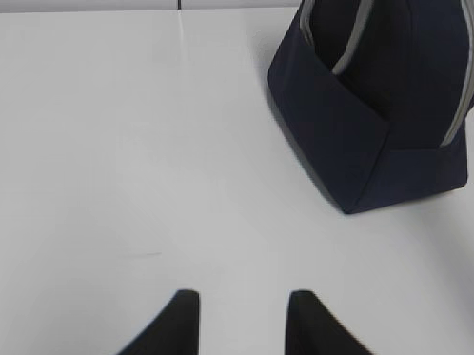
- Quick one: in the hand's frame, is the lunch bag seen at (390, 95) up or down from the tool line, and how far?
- You need 2.5 cm up.
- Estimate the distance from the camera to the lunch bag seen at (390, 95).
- It's roughly 37.6 cm from the lens.
